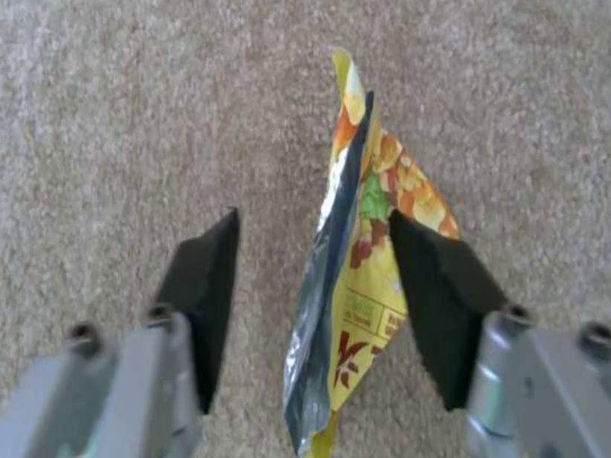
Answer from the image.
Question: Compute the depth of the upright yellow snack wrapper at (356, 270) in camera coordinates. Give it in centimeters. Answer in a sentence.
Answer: The camera depth at the upright yellow snack wrapper at (356, 270) is 14.3 centimetres.

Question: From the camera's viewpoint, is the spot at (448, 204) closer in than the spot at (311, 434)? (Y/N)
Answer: N

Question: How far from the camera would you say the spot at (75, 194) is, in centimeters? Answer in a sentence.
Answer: The z-distance from the camera to the spot at (75, 194) is 16.2 centimetres.

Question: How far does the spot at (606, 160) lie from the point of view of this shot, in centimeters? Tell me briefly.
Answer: The camera depth at the spot at (606, 160) is 15.6 centimetres.

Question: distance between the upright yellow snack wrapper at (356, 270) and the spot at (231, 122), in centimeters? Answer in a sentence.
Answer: The real-world distance between the upright yellow snack wrapper at (356, 270) and the spot at (231, 122) is approximately 7.6 centimetres.

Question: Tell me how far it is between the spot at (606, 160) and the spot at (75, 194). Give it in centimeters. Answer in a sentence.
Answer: The direct distance between the spot at (606, 160) and the spot at (75, 194) works out to 23.4 centimetres.

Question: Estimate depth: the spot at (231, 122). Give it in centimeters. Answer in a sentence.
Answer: The picture puts the spot at (231, 122) at a depth of 16.3 centimetres.

